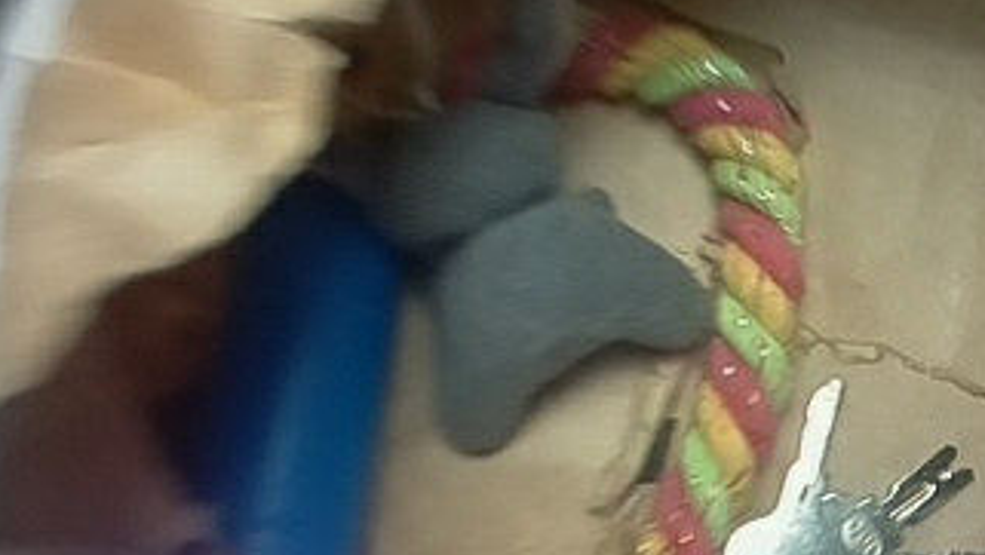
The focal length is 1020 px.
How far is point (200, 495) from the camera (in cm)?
18.1
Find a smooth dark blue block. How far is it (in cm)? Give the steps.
Location: (286, 467)
Edge pixels: (216, 377), (385, 406)
Size in the image = √((385 - 216)² + (406 - 377)²) = 171 px
Real size ≈ 3.2 cm
Distance from the camera = focal length × real size / size in the image = 1020 × 3.2 / 171 = 19.1 cm
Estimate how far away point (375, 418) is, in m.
0.200
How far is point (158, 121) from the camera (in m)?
0.119
